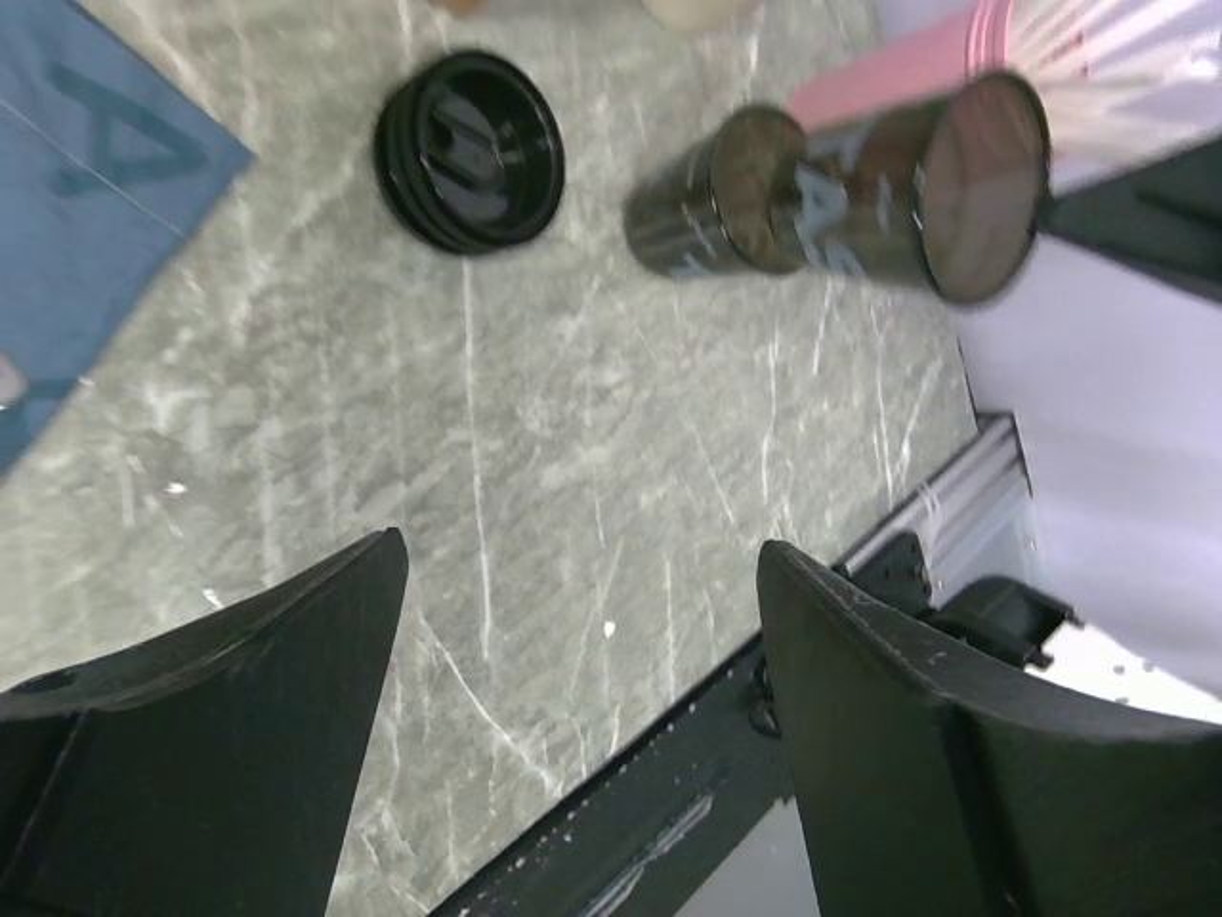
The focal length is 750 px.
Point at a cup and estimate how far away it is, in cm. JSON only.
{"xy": [923, 195], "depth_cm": 26.4}
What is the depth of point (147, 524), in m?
0.31
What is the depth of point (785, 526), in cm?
53.8
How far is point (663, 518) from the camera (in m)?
0.47
